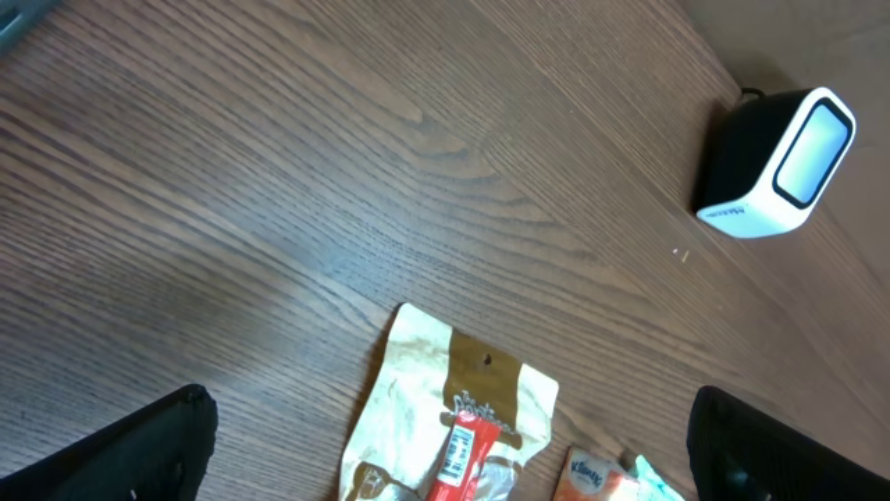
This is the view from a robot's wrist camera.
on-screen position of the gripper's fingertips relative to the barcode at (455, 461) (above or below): Above.
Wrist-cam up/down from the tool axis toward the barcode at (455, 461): Down.
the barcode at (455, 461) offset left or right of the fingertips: Right 0.006m.
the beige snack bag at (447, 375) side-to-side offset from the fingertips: Right 0.001m.
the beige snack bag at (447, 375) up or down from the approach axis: Down.
